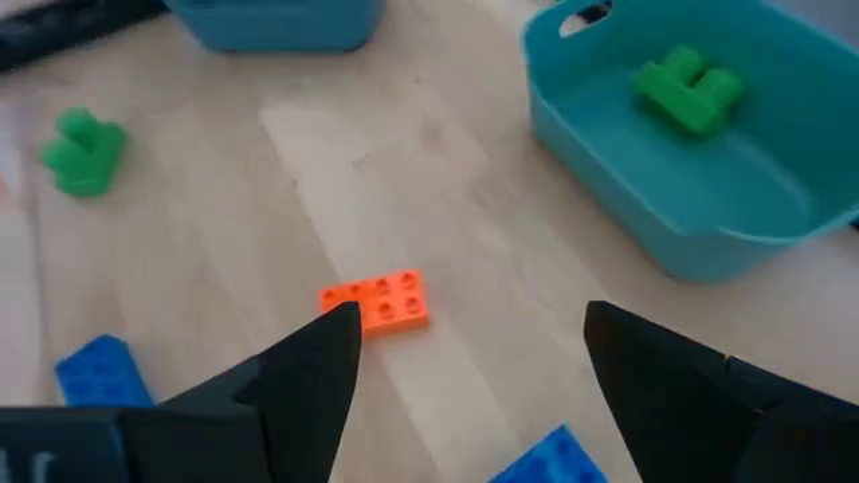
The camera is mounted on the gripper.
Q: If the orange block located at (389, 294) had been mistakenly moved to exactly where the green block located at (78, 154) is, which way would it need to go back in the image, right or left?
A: right
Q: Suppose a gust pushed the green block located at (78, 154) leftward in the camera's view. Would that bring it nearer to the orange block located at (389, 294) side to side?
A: no
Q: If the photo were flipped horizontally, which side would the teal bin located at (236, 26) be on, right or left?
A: right
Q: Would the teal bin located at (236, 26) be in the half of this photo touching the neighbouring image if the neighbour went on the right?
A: no
